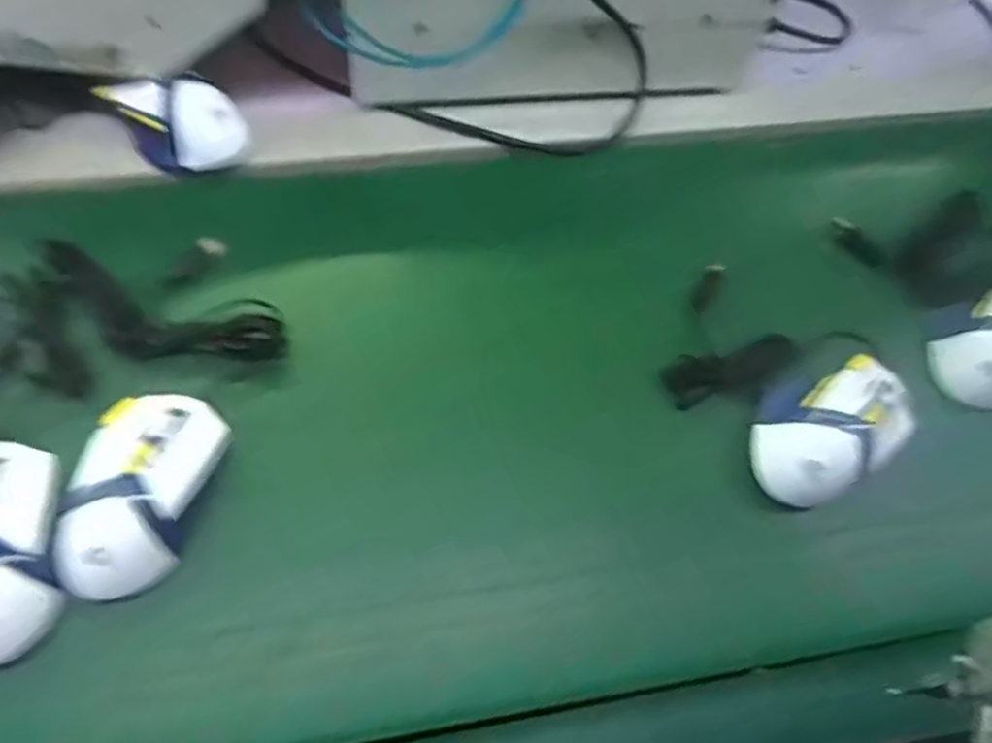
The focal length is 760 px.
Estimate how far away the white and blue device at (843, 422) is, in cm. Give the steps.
Endpoints: (752, 471), (909, 393)
Actual span ≈ 11.3 cm
Span in the image = √((909 - 752)² + (471 - 393)²) = 175 px
Distance from the camera = focal length × actual span / span in the image = 760 × 11.3 / 175 = 49.1 cm
